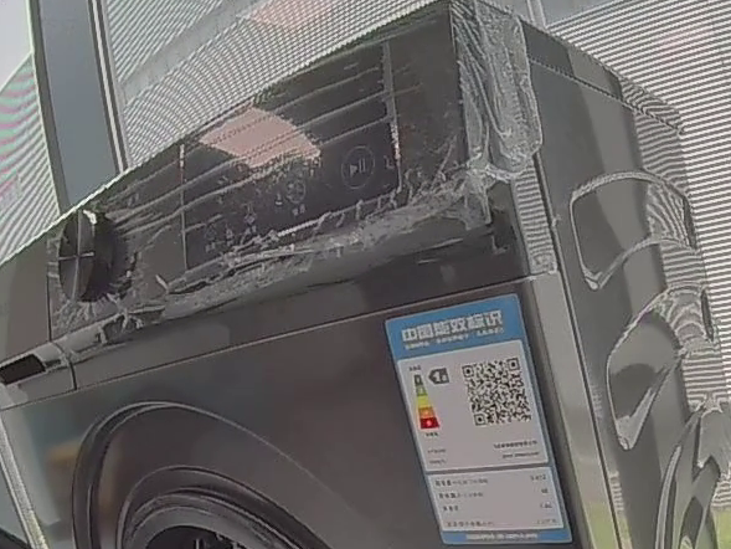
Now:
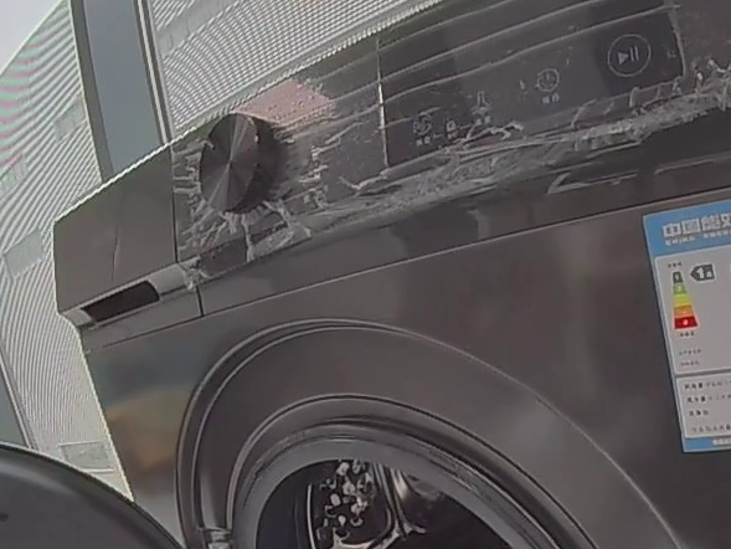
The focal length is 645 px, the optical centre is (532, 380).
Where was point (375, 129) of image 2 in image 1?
[178, 233]
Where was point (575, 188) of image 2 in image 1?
[328, 293]
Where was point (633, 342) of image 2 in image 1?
[390, 440]
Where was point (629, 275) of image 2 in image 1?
[379, 377]
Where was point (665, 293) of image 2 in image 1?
[410, 395]
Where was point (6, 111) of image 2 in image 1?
out of view
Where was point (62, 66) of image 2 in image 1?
[31, 106]
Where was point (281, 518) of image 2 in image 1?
out of view
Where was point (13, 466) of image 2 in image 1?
out of view
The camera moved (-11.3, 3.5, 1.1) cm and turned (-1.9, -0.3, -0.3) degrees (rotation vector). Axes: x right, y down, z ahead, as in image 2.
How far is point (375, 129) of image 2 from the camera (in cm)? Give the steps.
In image 1: (178, 233)
Lens distortion: too large to triangulate
Depth by eye ~ 31.2 cm
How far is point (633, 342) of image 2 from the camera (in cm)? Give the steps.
In image 1: (390, 440)
Lens distortion: small
Without the rotation = (390, 440) rotated by (1.9, 0.3, 0.3) degrees = (394, 418)
Shift in x = 394 - 633 = -239 px
Pixels from centre = 394 - 532 = -138 px
Depth = (focal length * move right - pixels from centre * move ahead) / shift = (645 * (-11.3) - (-138) * 1.1) / (-239) = (-7288.5 - (-151.8)) / (-239) = -7136.7 / (-239) = 29.9 cm
